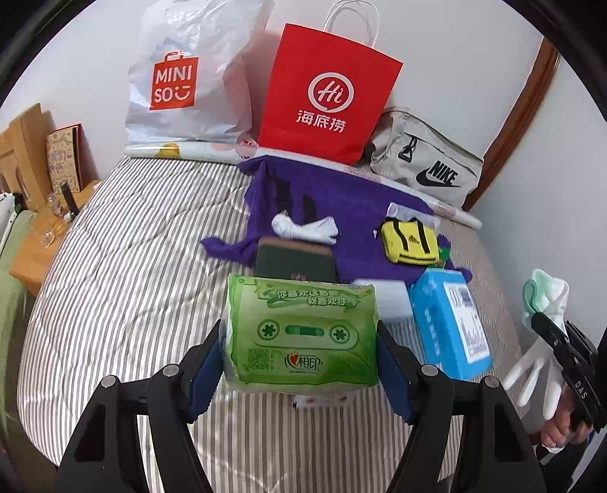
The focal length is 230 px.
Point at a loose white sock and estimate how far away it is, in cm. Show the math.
Position in the image: (307, 227)
Edge pixels: (271, 226), (338, 231)
Span in pixels = √((338 - 271)² + (231 - 226)²) = 67 px
True span ≈ 9.0 cm
Distance from the camera = focal length × true span / span in pixels = 230 × 9.0 / 67 = 30.9 cm
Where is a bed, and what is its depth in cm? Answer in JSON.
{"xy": [125, 265], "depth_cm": 22.5}
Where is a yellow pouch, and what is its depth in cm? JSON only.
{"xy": [410, 238], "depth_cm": 34.3}
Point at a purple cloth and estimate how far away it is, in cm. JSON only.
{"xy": [341, 200], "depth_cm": 39.6}
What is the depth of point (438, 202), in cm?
47.5
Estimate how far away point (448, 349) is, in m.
0.225
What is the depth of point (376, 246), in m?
0.348
